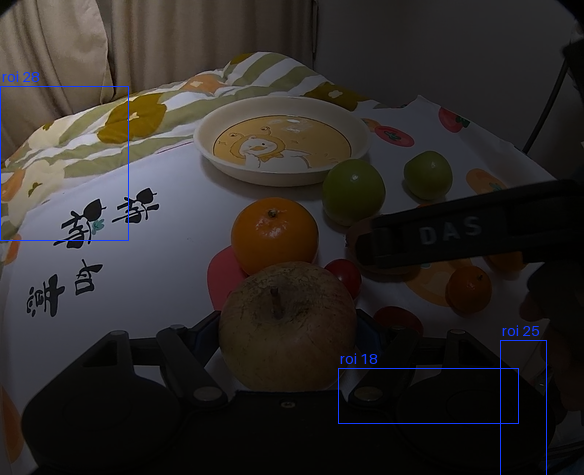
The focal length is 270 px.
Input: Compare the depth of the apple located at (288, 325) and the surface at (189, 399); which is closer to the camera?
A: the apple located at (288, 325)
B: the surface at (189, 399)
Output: B
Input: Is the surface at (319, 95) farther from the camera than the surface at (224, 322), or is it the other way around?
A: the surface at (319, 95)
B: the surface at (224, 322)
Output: A
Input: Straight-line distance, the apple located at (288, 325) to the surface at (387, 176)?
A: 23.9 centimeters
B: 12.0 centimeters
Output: A
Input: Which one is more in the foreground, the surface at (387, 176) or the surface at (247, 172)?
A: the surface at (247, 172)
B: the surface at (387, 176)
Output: A
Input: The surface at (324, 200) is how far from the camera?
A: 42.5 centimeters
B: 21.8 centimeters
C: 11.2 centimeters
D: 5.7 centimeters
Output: B
